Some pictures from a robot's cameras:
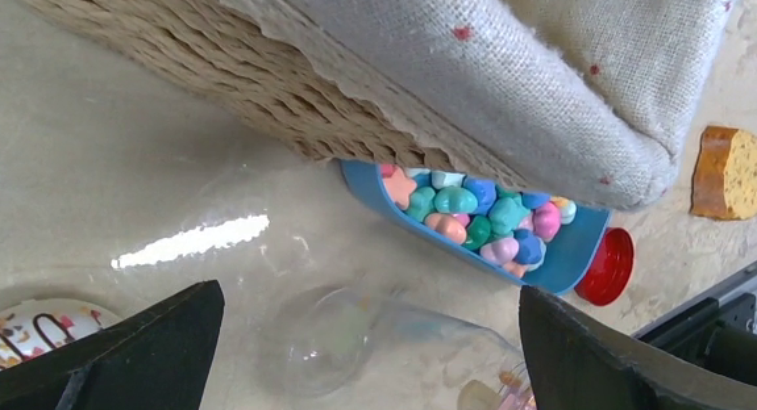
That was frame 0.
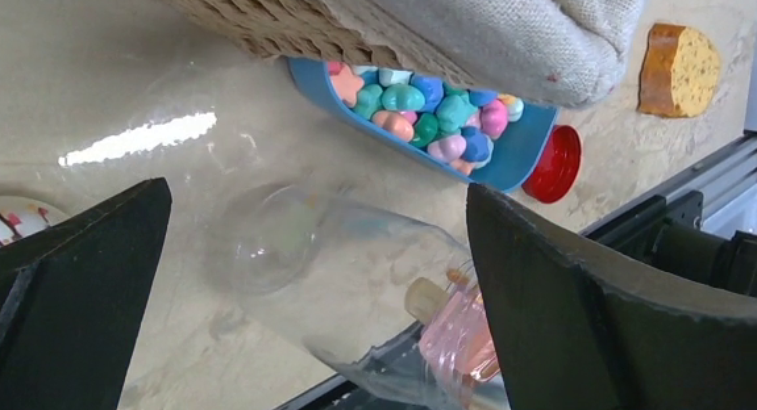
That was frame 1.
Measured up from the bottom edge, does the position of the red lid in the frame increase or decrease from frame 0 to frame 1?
increase
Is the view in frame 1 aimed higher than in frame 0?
no
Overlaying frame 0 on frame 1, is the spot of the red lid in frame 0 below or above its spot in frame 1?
below
